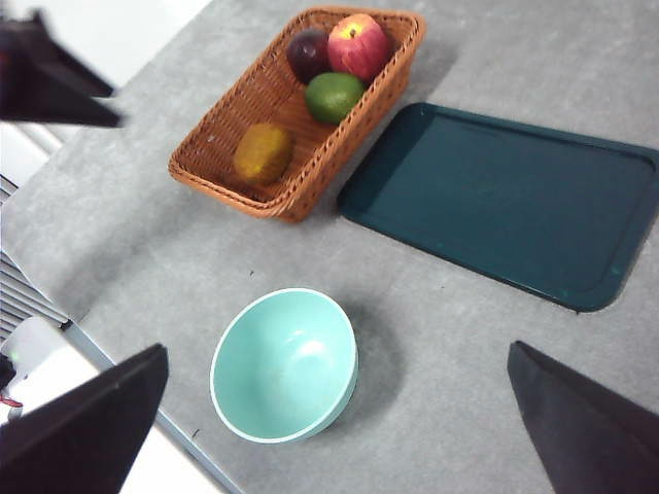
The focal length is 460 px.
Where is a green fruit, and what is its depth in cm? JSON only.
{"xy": [332, 95], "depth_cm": 49.9}
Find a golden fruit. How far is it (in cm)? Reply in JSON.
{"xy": [263, 153], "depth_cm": 49.3}
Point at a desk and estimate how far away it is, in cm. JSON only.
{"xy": [125, 248], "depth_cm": 57.1}
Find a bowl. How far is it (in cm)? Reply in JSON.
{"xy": [285, 364], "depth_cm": 40.9}
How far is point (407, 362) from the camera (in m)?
0.379
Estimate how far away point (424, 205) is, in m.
0.450
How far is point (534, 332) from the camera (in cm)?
35.8
